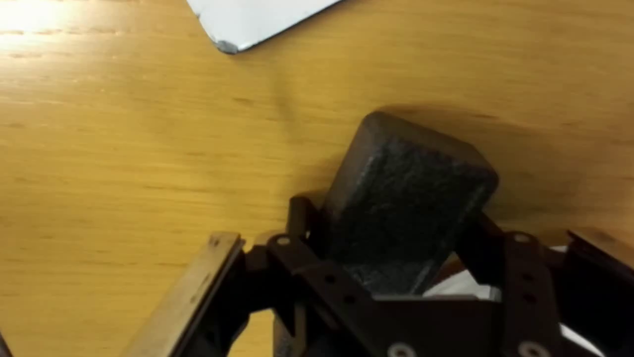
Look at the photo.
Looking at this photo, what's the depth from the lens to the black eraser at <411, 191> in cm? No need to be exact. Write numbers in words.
thirteen centimetres

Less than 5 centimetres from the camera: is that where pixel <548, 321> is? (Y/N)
N

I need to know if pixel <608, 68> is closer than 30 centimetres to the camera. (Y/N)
Y

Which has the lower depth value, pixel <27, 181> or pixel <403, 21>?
pixel <403, 21>

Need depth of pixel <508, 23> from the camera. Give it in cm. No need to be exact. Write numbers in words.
thirteen centimetres

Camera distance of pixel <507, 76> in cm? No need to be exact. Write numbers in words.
fourteen centimetres

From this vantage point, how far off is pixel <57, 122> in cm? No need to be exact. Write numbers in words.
fourteen centimetres

